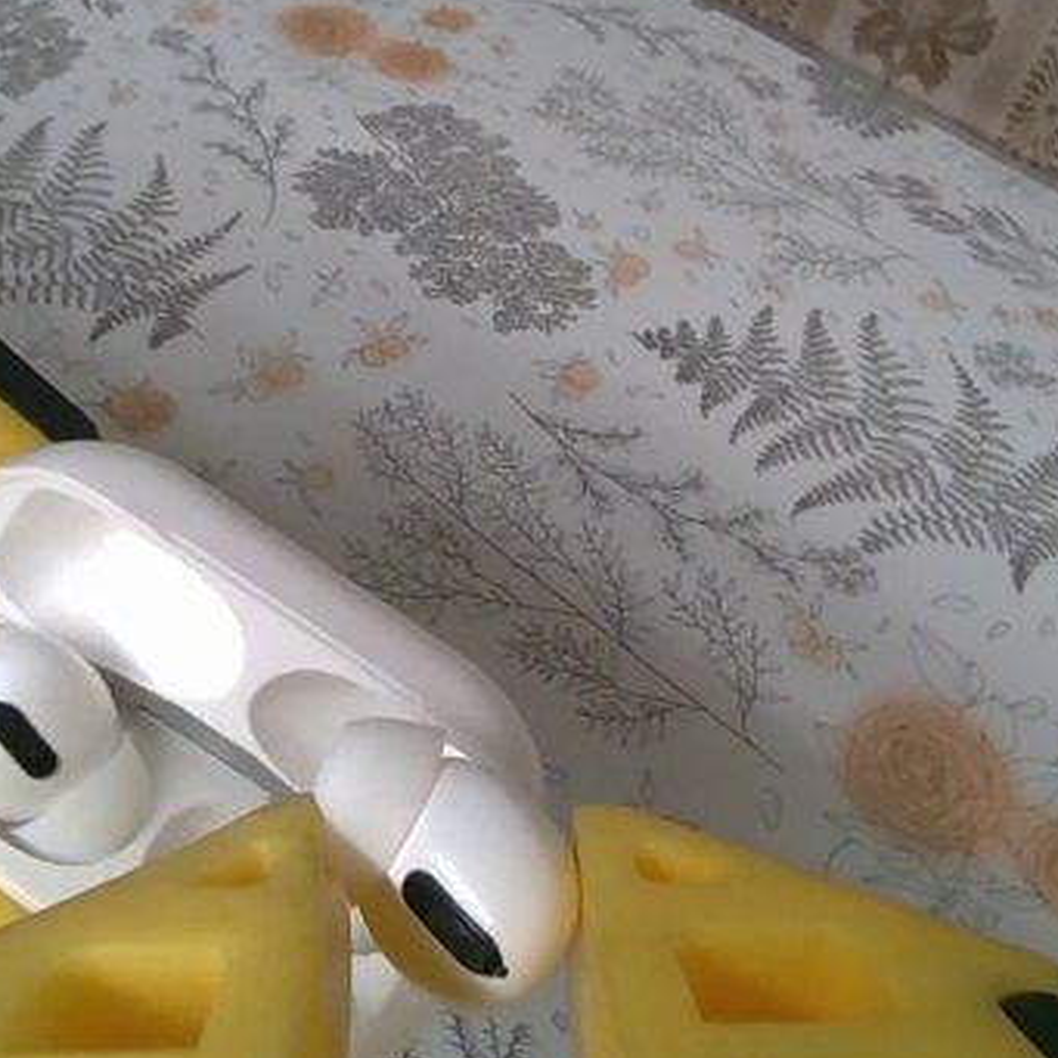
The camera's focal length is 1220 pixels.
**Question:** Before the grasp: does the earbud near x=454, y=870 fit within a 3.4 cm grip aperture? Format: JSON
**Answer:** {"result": true}

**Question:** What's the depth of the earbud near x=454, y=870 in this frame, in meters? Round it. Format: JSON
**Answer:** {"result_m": 0.08}

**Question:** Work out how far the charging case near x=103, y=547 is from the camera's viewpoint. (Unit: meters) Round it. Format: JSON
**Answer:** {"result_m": 0.11}

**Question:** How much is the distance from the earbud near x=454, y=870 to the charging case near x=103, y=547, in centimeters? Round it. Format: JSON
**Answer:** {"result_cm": 4}

